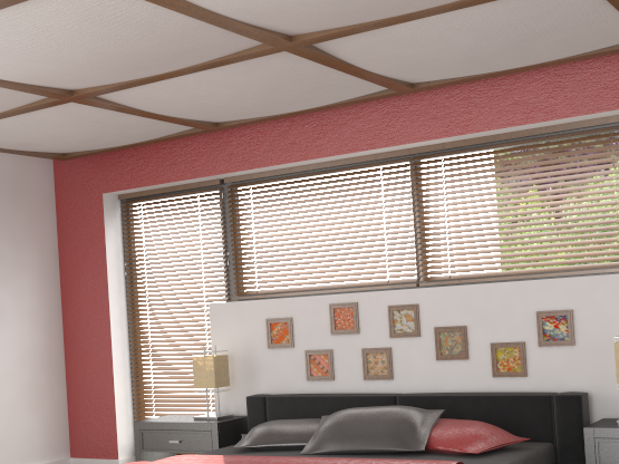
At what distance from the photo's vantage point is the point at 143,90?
544 centimetres

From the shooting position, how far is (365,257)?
6.59m

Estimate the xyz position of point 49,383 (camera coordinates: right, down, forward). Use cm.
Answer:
(-201, 117, 747)

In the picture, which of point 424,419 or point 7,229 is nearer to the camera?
point 424,419

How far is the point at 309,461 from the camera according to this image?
16.2 feet

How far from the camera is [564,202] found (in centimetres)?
598

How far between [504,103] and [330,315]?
166 cm

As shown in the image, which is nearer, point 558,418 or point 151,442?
point 558,418

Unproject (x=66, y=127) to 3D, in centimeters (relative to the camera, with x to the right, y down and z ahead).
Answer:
(-151, -65, 609)

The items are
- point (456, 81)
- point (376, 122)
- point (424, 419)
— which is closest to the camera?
point (424, 419)

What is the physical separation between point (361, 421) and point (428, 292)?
1.02 m

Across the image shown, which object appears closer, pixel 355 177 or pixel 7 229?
pixel 355 177

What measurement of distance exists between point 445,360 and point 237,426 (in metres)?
1.45

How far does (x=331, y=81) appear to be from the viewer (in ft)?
18.2

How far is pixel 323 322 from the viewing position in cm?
641

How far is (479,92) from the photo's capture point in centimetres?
608

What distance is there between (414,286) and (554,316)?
100cm

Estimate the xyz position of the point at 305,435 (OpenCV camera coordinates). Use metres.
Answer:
(-0.02, 1.16, 5.62)

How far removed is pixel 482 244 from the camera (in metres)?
6.22

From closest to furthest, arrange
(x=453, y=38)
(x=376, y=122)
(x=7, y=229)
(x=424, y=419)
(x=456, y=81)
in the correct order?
(x=453, y=38)
(x=424, y=419)
(x=456, y=81)
(x=376, y=122)
(x=7, y=229)

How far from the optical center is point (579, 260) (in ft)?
19.4

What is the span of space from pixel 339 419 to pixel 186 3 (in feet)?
8.33

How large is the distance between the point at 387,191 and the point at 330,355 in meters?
1.12
